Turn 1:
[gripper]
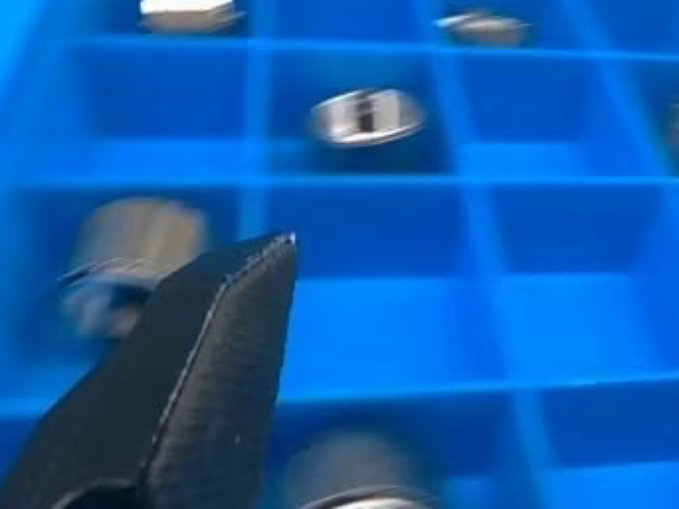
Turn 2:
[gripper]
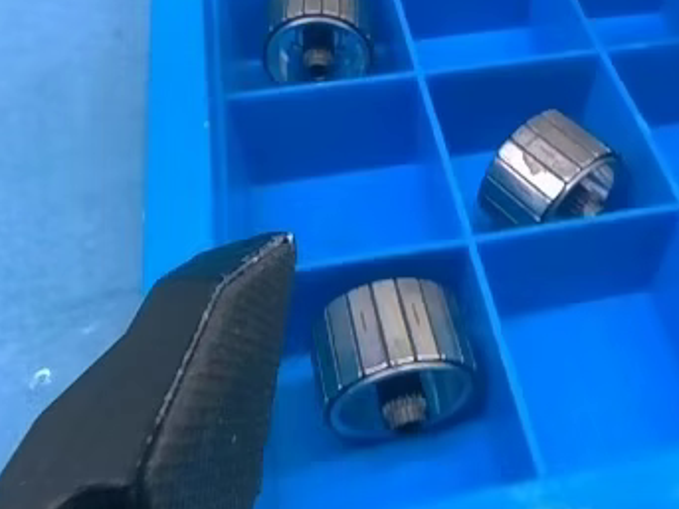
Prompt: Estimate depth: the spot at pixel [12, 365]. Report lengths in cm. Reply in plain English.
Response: Its depth is about 20.5 cm.

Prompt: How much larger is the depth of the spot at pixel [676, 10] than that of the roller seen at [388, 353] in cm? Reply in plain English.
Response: Something like 9.2 cm.

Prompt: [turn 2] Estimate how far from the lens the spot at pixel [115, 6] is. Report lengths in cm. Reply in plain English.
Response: Maybe 29.1 cm.

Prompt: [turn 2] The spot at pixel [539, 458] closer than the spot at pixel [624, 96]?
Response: yes

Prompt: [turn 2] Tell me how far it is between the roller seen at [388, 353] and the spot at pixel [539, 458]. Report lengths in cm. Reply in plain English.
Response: Estimated: 3.8 cm.

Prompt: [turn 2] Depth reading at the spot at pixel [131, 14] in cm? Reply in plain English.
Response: It's roughly 28.7 cm from the lens.

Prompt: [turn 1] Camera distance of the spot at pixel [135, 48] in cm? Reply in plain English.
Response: Roughly 21.4 cm.

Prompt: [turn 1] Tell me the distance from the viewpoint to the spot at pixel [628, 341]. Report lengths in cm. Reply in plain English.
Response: 19.5 cm from the camera.

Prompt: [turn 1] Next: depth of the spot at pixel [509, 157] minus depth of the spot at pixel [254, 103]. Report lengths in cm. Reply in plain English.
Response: The spot at pixel [509, 157] is farther by 3.3 cm.

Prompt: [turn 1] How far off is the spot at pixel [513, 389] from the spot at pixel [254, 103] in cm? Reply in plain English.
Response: approx 10.5 cm

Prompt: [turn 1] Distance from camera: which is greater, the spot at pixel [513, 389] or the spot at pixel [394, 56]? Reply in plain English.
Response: Farther: the spot at pixel [394, 56]

